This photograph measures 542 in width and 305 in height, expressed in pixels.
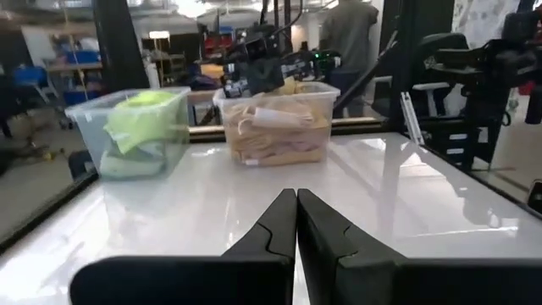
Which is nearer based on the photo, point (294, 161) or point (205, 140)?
point (294, 161)

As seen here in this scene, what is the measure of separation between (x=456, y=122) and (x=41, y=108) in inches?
197.87

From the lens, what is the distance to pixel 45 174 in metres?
2.859

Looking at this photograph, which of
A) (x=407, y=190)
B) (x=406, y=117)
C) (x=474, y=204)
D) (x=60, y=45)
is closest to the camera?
(x=474, y=204)

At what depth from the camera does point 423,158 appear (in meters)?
0.581

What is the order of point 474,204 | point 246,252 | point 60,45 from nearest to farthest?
point 246,252
point 474,204
point 60,45

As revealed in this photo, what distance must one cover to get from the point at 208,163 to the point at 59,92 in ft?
14.807

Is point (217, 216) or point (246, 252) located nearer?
point (246, 252)

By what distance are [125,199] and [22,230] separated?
0.142m

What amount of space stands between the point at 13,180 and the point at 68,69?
5.968 ft

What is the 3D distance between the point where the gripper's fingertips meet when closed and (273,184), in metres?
0.406

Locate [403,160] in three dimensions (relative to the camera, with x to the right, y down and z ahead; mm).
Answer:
(276, 11, 578)

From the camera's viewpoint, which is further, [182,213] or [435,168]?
[435,168]

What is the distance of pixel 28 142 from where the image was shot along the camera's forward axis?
3.617m

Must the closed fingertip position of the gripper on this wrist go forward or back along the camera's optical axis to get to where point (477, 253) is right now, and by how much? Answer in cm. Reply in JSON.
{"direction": "forward", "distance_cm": 21.0}

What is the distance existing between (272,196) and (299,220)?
15.30 inches

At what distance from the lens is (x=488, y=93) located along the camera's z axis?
0.700 metres

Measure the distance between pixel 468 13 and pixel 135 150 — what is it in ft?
9.380

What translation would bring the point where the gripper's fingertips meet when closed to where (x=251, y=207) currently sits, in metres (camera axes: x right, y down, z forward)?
(-0.045, 0.066, 0.333)

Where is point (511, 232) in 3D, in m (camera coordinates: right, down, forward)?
(0.307, 0.099, 0.349)

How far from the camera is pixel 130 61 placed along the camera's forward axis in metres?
3.288

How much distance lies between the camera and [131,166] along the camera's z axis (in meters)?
0.556

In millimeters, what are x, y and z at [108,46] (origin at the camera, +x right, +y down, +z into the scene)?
(-1838, -1222, 3042)

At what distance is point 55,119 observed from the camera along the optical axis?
409.3cm

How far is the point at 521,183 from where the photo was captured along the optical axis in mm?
2125

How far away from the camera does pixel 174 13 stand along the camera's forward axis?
3.727 meters

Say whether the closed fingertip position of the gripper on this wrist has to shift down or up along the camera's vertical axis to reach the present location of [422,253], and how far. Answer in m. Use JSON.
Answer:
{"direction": "down", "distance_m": 0.099}
